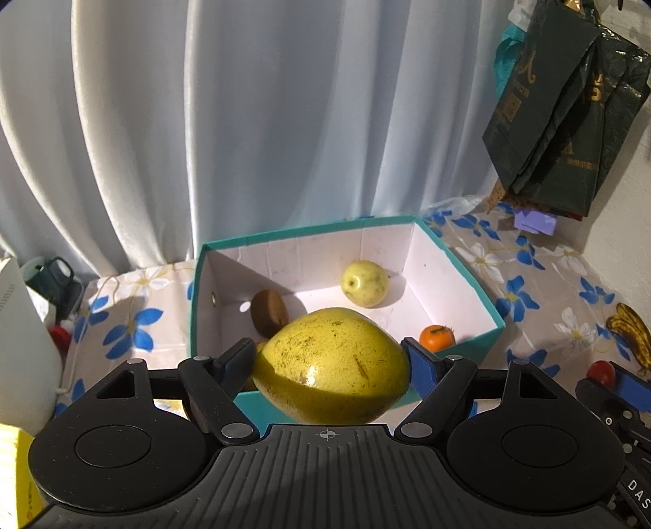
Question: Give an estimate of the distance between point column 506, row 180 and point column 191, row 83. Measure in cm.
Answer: It comes to 47.7 centimeters.

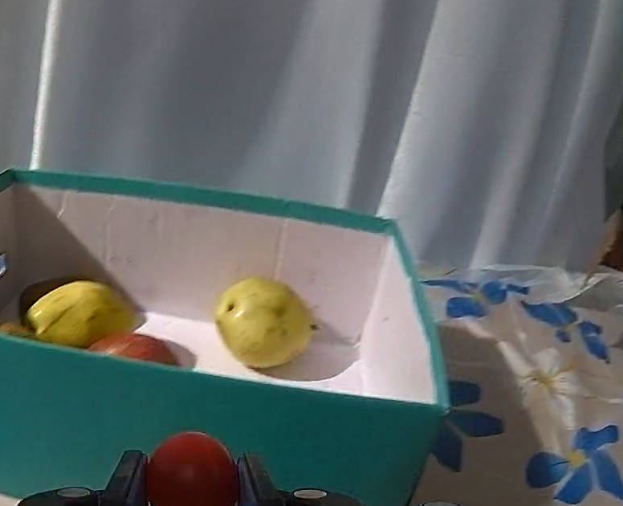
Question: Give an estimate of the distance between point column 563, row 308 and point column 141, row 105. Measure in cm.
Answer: It comes to 47.7 centimeters.

